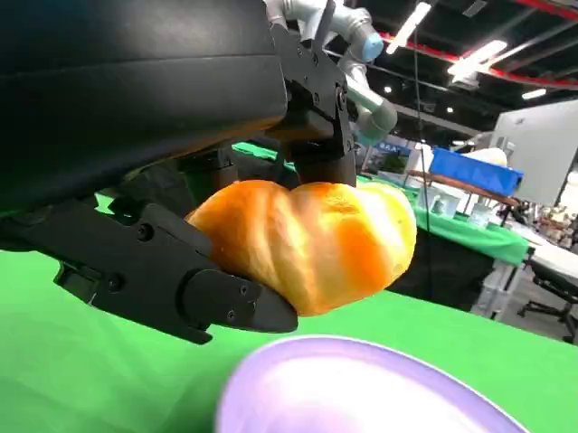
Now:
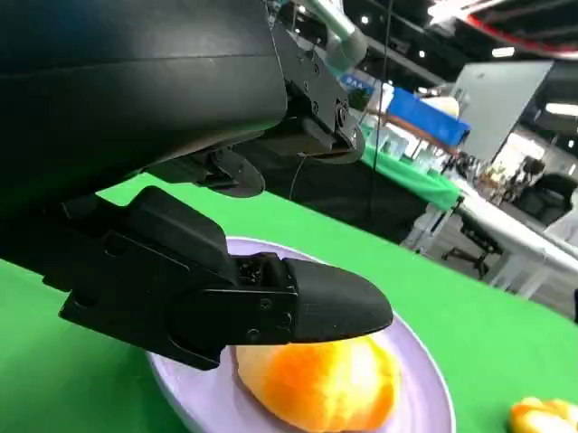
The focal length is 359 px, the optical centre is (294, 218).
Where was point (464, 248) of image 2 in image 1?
[542, 300]
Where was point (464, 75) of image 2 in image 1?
[502, 123]
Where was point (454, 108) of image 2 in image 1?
[501, 157]
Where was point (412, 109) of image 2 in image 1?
[456, 166]
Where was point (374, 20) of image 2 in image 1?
[397, 88]
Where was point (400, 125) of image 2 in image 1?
[446, 182]
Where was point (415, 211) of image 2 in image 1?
[482, 270]
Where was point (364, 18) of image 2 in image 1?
[386, 88]
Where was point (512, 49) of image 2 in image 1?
[543, 90]
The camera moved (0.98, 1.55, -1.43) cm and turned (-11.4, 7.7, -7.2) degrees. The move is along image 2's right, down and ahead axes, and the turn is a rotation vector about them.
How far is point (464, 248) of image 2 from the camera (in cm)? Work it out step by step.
Same point in image 1: (542, 300)
Lens distortion: small
Without the rotation = (542, 300) rotated by (11.4, -7.7, 7.2) degrees = (464, 248)
Parallax in x = 464 - 464 = 0 px, too small to triangulate
Depth by eye ≈ 384.3 cm
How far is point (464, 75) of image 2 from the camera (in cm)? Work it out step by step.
Same point in image 1: (502, 123)
Lens distortion: small
Without the rotation = (502, 123) rotated by (11.4, -7.7, 7.2) degrees = (467, 76)
Parallax in x = 467 - 464 = 3 px, too small to triangulate
Depth by eye ≈ 152.2 cm
